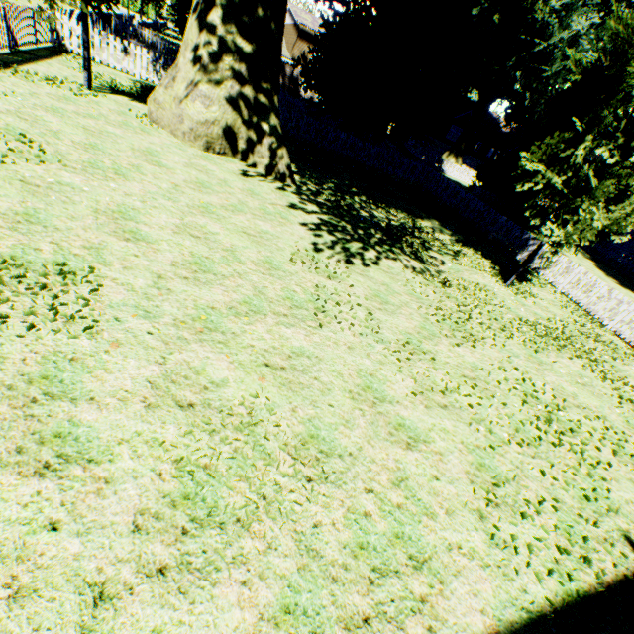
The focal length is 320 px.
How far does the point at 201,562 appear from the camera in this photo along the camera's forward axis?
8.61 feet

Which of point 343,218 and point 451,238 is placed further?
point 451,238

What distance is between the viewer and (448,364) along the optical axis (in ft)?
20.9

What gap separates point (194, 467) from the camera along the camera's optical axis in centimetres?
316

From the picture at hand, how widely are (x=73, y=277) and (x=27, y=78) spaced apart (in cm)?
1030

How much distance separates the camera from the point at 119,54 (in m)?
14.8

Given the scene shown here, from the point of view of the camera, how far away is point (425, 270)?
33.9ft

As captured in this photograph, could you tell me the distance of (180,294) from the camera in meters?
4.98

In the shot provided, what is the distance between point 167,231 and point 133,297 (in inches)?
86.2

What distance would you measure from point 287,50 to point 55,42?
35.5 metres

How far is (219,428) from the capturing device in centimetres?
356

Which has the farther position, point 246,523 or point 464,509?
point 464,509

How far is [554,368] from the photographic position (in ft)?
26.5

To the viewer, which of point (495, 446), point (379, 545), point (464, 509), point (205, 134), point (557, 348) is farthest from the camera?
point (205, 134)

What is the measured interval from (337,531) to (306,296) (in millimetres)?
4040

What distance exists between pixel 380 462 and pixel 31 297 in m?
4.83

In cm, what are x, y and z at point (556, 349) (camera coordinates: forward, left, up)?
(906, -684, -92)

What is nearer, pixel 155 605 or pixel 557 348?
pixel 155 605

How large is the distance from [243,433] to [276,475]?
0.59 metres

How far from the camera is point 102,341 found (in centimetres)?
385

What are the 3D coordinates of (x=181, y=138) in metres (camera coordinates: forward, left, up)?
(10.58, 4.51, 5.97)

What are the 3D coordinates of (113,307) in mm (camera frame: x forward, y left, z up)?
(4297, 2759, 128)

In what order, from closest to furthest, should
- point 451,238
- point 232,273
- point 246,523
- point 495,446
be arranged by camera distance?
point 246,523, point 495,446, point 232,273, point 451,238
